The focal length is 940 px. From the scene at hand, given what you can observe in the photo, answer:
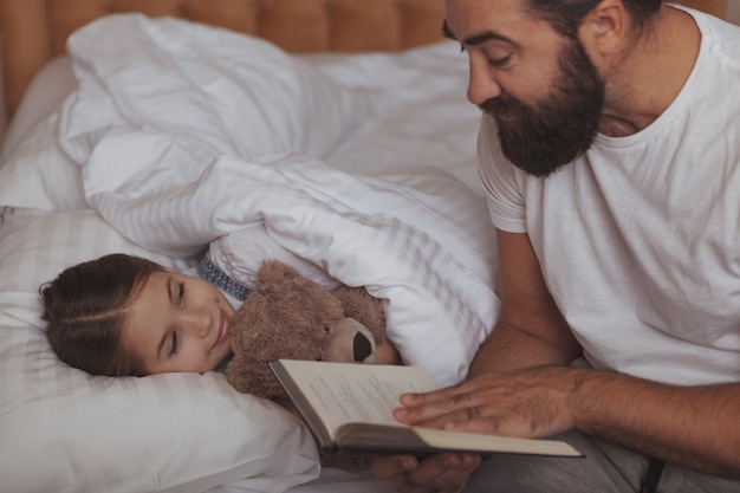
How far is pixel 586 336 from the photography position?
1.34 metres

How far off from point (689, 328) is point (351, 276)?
479 mm

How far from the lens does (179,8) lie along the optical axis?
246 cm

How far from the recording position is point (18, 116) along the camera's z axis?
7.16 feet

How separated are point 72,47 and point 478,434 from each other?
142 centimetres

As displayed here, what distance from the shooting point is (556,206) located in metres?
1.34

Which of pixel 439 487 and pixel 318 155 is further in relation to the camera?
pixel 318 155

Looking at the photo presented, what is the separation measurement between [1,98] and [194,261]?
1.05 metres

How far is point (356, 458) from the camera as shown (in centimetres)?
134

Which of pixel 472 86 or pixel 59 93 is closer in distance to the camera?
pixel 472 86

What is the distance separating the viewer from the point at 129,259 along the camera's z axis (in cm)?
145

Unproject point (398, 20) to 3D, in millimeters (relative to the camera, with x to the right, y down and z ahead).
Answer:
(79, -619, 2592)

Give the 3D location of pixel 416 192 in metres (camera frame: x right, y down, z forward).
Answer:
(0.08, -0.09, 1.60)

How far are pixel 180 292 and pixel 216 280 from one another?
84 mm

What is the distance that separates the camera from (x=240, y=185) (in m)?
1.46

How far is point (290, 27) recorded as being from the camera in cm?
254

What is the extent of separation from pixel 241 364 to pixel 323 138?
884 mm

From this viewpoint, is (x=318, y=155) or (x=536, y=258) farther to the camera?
(x=318, y=155)

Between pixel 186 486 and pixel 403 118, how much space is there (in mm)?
1196

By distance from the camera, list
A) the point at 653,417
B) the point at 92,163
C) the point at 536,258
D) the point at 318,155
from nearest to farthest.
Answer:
the point at 653,417 → the point at 536,258 → the point at 92,163 → the point at 318,155

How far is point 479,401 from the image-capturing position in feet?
3.88

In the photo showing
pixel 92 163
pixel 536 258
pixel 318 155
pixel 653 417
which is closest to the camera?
pixel 653 417

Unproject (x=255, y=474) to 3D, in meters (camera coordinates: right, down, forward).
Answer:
(-0.16, 0.32, 1.33)
